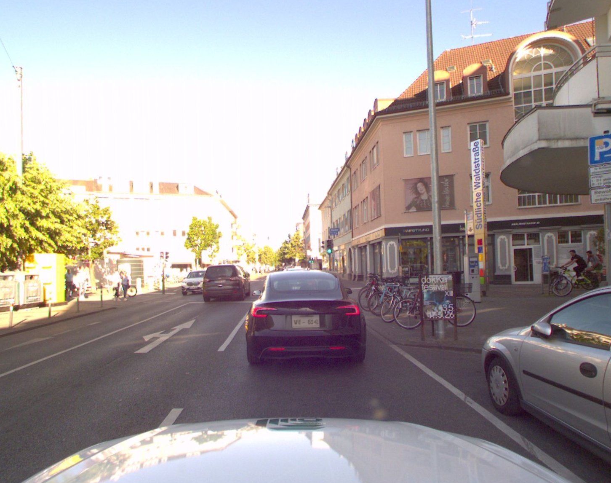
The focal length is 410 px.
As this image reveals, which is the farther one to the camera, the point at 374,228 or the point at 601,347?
the point at 374,228

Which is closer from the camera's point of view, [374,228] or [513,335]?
[513,335]

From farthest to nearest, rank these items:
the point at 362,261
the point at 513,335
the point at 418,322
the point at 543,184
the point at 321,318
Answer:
the point at 362,261 > the point at 543,184 > the point at 418,322 > the point at 321,318 > the point at 513,335

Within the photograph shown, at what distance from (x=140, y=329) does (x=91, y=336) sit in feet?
3.86

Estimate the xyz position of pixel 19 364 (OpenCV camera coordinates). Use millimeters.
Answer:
(-4966, 2103, 6686)

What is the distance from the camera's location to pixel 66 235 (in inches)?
778

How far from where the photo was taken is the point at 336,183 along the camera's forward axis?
1886 inches

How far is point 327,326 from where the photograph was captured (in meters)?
5.56

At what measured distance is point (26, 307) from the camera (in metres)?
16.6

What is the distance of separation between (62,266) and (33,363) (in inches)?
554

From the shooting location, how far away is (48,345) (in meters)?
8.59

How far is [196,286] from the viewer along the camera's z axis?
83.8 ft

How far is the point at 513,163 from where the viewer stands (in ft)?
32.6

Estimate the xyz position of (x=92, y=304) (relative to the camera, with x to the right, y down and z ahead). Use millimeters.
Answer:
(-10758, 3103, 19752)

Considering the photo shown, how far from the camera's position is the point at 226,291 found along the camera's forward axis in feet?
57.5

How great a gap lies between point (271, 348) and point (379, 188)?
79.8 ft

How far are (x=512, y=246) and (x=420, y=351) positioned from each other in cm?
2081

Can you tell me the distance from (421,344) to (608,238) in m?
6.44

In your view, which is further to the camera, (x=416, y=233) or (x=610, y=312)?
(x=416, y=233)

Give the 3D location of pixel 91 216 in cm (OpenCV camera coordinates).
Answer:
(-1765, -194, 3268)

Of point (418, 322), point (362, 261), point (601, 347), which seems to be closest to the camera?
point (601, 347)

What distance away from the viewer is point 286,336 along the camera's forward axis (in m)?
5.57

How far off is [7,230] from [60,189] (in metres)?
4.68
